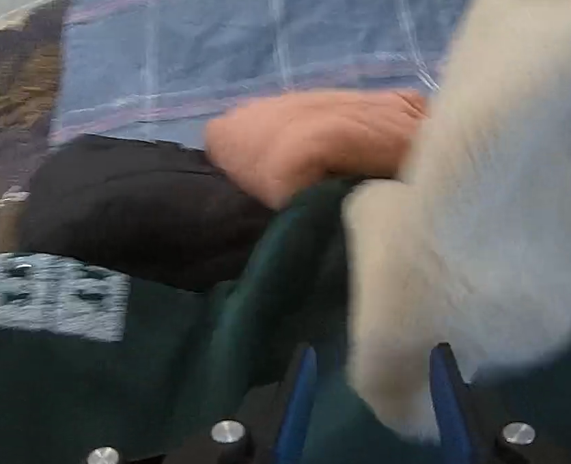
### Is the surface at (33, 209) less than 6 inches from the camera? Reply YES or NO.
NO.

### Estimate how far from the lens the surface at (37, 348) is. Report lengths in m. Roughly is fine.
Approx. 0.22 metres.

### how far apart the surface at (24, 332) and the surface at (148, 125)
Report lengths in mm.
Approx. 724 millimetres.

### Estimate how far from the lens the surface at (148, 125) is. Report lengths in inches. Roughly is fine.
Approx. 34 inches.

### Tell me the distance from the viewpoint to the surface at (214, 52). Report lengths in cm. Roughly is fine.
Approx. 91 centimetres.

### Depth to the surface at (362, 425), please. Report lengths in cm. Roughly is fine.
Approx. 19 centimetres.

